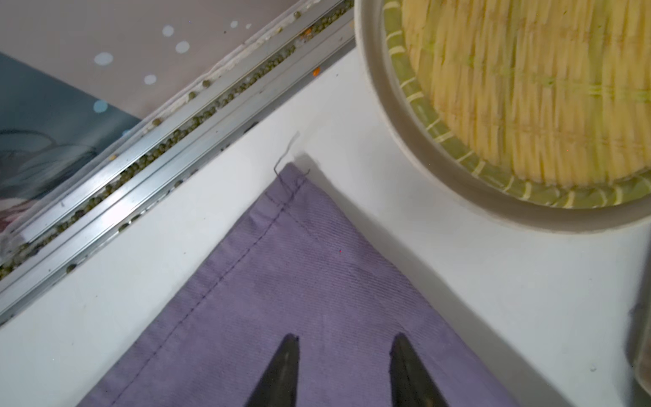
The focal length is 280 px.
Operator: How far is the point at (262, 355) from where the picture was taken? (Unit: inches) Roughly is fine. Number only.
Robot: 6
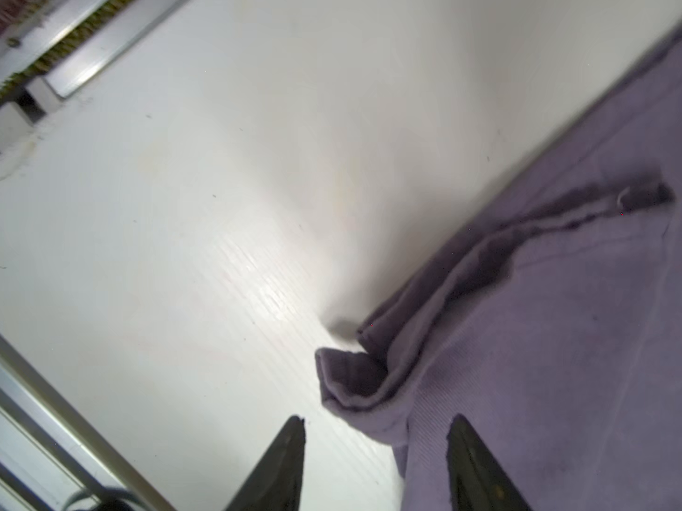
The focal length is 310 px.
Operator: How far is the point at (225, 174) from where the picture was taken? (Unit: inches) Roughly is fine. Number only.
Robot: 6
